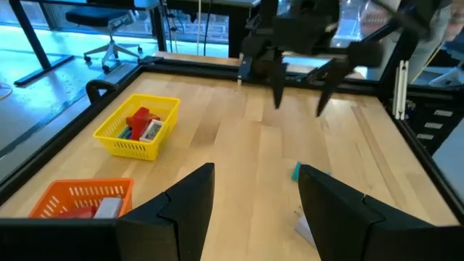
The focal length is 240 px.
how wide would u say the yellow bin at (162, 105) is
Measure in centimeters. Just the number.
12.4
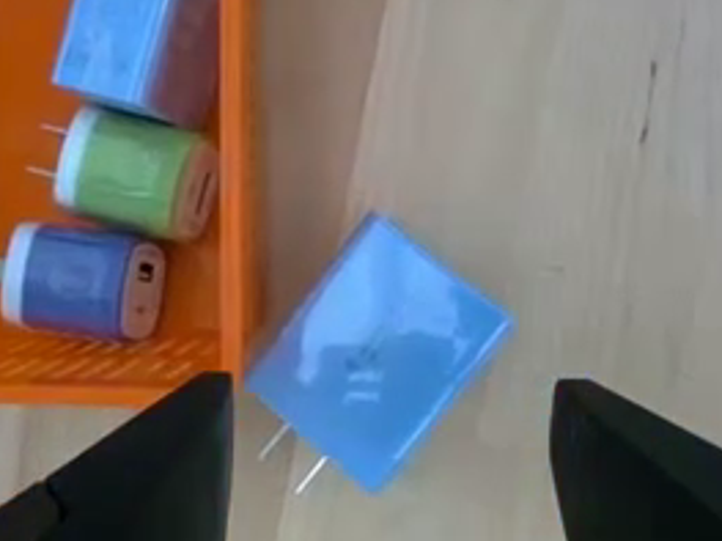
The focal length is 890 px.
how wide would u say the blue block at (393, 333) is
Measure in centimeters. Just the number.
4.3
